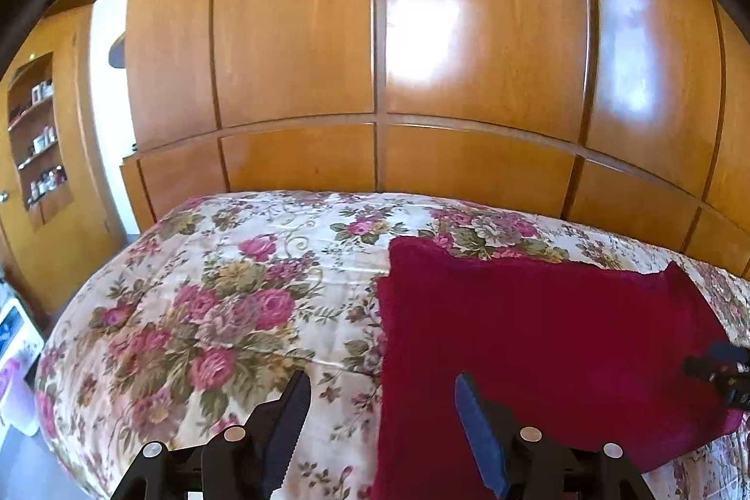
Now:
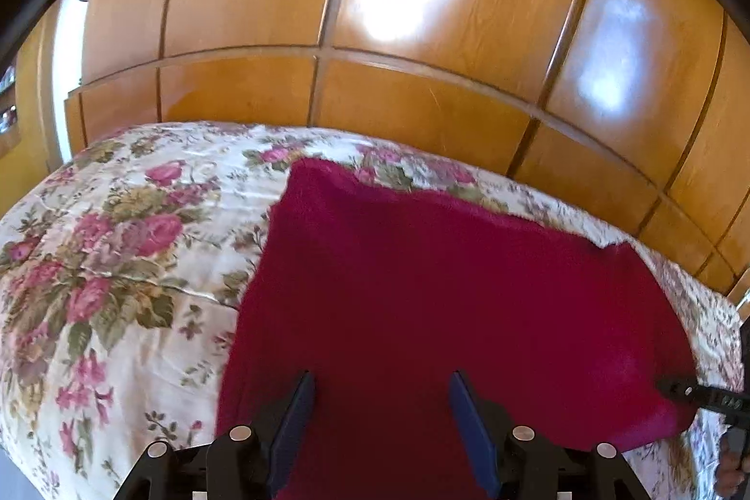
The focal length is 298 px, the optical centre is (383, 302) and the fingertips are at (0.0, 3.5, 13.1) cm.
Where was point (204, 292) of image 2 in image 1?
[333, 361]
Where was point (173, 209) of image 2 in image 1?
[278, 284]
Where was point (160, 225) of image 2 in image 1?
[272, 300]
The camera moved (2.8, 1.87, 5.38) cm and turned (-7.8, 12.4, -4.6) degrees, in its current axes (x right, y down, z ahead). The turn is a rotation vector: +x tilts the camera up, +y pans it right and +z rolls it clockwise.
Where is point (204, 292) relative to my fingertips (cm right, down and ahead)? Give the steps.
Match in image 1: (333, 361)
Lens distortion: too large to triangulate
Estimated depth ≈ 17.9 cm
Right of the camera ≈ -12.4 cm
Down from the camera ≈ -0.7 cm
From the fingertips = (right, down, depth) - fingertips = (-12.4, -0.7, 17.9) - (0.0, 3.5, 13.1) = (-12.4, -4.2, 4.8) cm
Between the fingers? no
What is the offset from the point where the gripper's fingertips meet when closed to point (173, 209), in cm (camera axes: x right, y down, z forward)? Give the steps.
Match in image 1: (278, 284)
Lens distortion: too large to triangulate
Estimated depth ≈ 22.9 cm
Right of the camera ≈ -20.8 cm
Down from the camera ≈ -9.2 cm
From the fingertips = (right, down, depth) - fingertips = (-20.8, -9.2, 22.9) - (0.0, 3.5, 13.1) = (-20.8, -12.7, 9.8) cm
Between the fingers? no
